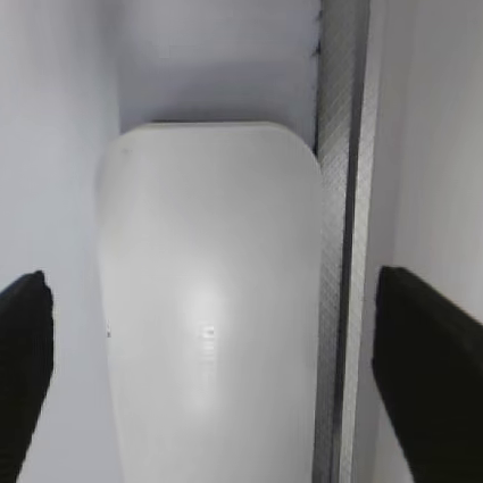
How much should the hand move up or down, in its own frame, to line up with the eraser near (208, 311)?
You'd move 4.4cm down.

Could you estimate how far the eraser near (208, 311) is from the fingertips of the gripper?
That's about 7.1cm.

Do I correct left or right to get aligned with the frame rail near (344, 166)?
Right, as far as I can tell.

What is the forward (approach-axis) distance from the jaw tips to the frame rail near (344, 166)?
5.9cm ahead.

